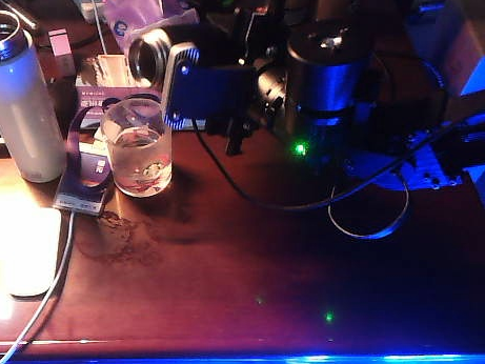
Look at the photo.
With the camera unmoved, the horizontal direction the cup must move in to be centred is right.
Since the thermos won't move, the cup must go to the left in the image to meet it.
